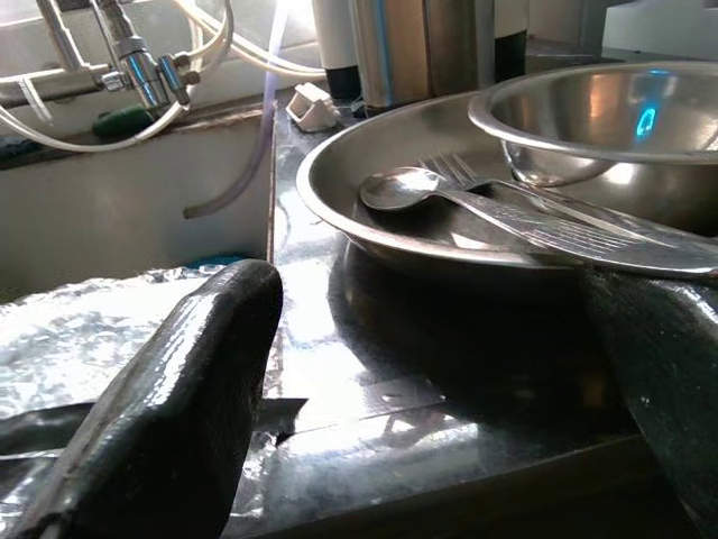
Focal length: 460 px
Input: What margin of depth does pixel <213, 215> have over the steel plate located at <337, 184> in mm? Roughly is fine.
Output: 358
